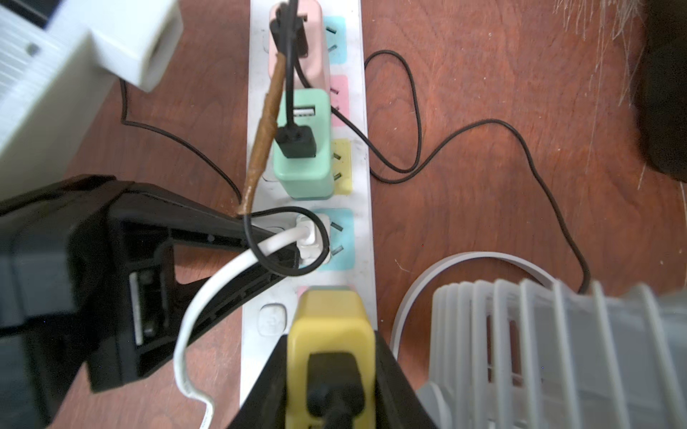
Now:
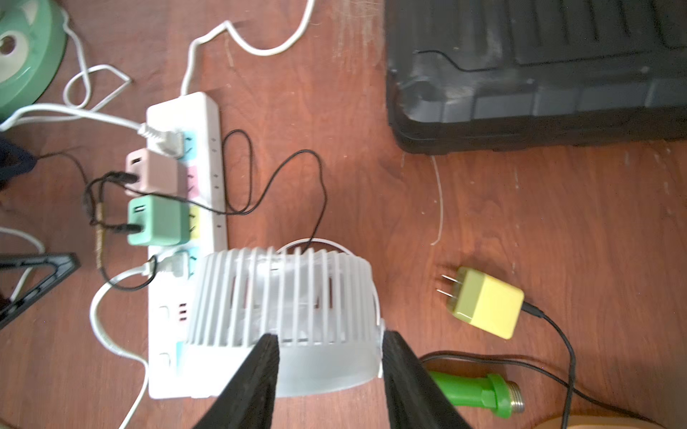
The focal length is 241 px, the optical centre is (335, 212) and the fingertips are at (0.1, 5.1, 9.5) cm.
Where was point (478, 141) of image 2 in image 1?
out of view
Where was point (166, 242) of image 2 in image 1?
[322, 188]
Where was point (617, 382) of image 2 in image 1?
out of view
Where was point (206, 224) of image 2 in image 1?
[361, 181]
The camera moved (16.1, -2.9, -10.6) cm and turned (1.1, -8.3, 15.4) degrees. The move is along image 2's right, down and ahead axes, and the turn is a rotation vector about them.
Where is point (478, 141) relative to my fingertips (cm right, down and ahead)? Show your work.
In image 1: out of view, so can't triangulate
Depth ≈ 19.7 cm
Right of the camera ≈ 11.7 cm
Down from the camera ≈ -5.5 cm
Offset = (right, down, depth) - fingertips = (11.7, -5.5, 19.7) - (0.1, 5.1, 9.5) = (11.6, -10.6, 10.2) cm
Would the fingertips close on that exact spot? no
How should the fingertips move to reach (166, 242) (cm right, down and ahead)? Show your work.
In image 1: (322, 188)
Lens distortion: small
Without the rotation = (322, 188) rotated by (-1.1, 8.3, -15.4) degrees = (351, 192)
Shift in x = 351 - 166 = 185 px
Pixels from centre = 351 - 335 = 16 px
Depth = (focal length × move right - pixels from centre × move ahead) / shift = (241 × 16.1 - 16 × (-10.6)) / 185 = (3880.1 - (-169.6)) / 185 = 4049.7 / 185 = 21.9 cm
Right of the camera = (x - centre x) × depth / focal length = (166 - 335) × 21.9 / 241 = -15.4 cm
Down from the camera = (y - centre y) × depth / focal length = (242 - 212) × 21.9 / 241 = 2.7 cm
Offset = (right, down, depth) - fingertips = (-15.4, 2.7, 21.9) - (0.1, 5.1, 9.5) = (-15.5, -2.4, 12.4) cm
Would the fingertips close on that exact spot? no
